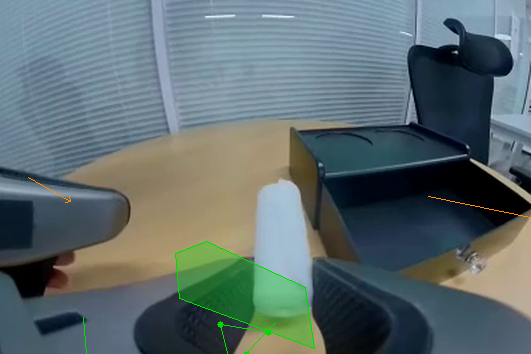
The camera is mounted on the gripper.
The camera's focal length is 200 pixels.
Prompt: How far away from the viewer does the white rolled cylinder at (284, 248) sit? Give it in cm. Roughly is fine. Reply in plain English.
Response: Measured from the camera, the white rolled cylinder at (284, 248) is 11 cm away.

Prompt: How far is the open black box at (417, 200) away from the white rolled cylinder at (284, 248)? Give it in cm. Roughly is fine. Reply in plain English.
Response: The real-world distance between the open black box at (417, 200) and the white rolled cylinder at (284, 248) is approximately 22 cm.

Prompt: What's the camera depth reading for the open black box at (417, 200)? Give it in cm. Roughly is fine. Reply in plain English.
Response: The open black box at (417, 200) appears at a camera distance of 24 cm.

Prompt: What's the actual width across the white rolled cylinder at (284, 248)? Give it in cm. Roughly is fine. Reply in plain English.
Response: The true width of the white rolled cylinder at (284, 248) is 3 cm.

